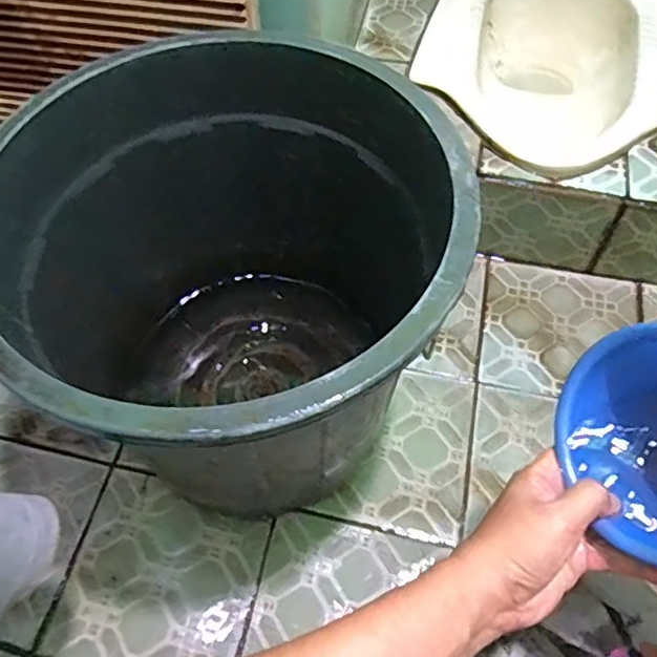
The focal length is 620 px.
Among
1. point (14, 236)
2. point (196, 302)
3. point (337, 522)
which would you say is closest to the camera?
point (14, 236)

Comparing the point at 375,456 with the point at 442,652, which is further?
the point at 375,456

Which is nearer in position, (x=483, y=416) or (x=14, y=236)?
(x=14, y=236)

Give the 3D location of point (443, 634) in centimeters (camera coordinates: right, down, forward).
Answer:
(6.7, 17.7, 36.9)

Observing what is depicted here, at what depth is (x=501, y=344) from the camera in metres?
0.801

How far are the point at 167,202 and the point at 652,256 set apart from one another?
2.011ft

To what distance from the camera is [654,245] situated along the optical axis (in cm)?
79.1

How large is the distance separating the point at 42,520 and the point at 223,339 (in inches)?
14.55

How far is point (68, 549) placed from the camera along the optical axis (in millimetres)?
679

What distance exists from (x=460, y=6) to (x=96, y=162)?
67.1 cm

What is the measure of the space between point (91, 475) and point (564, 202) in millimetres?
655

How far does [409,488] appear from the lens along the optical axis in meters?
0.709

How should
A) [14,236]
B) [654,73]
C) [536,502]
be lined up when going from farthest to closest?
1. [654,73]
2. [14,236]
3. [536,502]

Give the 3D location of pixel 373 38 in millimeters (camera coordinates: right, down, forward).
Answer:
(67, -440, 923)

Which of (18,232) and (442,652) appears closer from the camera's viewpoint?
(442,652)

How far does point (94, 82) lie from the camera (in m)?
0.524

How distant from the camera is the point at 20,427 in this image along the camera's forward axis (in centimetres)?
76.7

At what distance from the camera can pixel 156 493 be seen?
0.696 meters

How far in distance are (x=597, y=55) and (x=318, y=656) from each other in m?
1.059

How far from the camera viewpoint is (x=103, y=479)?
71.8 cm

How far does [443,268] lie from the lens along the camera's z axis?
1.344 ft

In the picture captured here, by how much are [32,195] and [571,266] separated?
0.688 m

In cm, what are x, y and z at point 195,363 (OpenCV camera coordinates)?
(-16.6, 4.3, 76.9)
